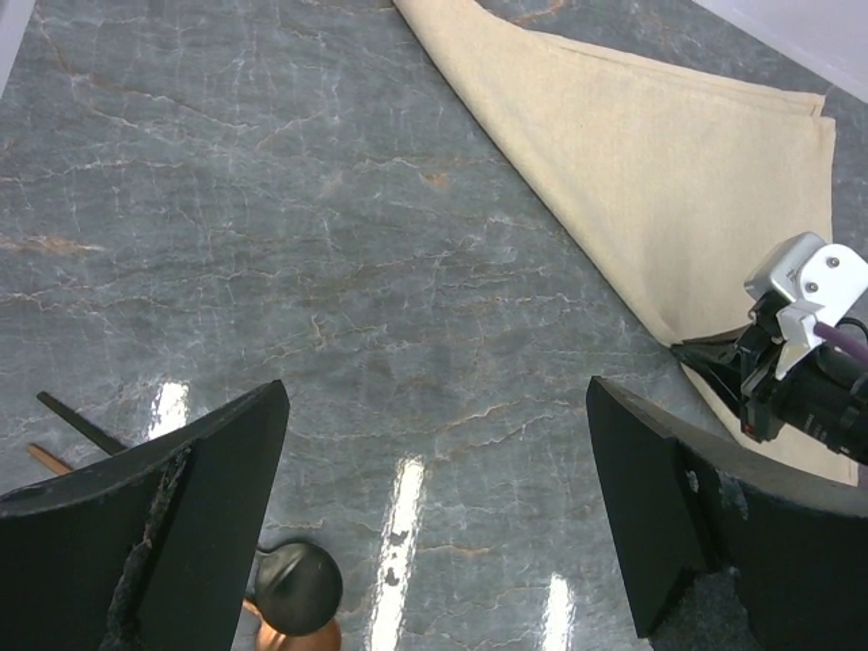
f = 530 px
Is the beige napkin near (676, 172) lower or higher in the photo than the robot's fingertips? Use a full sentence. In the photo, the beige napkin near (676, 172) appears higher than the robot's fingertips.
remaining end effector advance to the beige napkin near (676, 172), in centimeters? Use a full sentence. Only counting the approach direction, the beige napkin near (676, 172) is forward of the fingertip plane by 32.9 centimeters.
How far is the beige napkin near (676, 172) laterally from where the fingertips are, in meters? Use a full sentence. The off-center distance of the beige napkin near (676, 172) from the gripper centerline is 0.213 meters to the right.
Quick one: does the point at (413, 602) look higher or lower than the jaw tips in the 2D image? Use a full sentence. The point at (413, 602) is lower in the 2D image.
